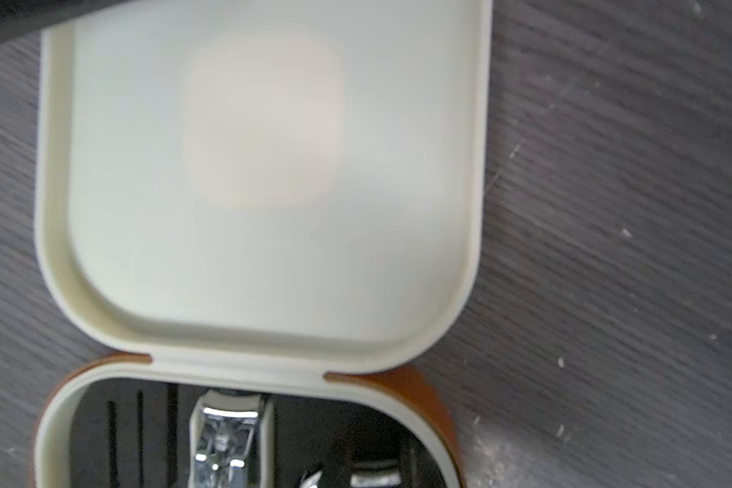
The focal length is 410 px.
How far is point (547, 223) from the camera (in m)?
0.10
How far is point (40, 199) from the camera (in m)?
0.09
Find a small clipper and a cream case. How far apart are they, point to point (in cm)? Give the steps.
Small clipper: pixel (225, 419), depth ≈ 9.5 cm
Cream case: pixel (265, 108), depth ≈ 9.0 cm
Gap across the image ≈ 6.7 cm
Depth gap = 9.5 − 9.0 = 0.5 cm
Straight-line distance = √(gap across the image² + depth gap²) = √(6.7² + 0.5²) = 6.7 cm
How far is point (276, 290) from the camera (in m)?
0.09
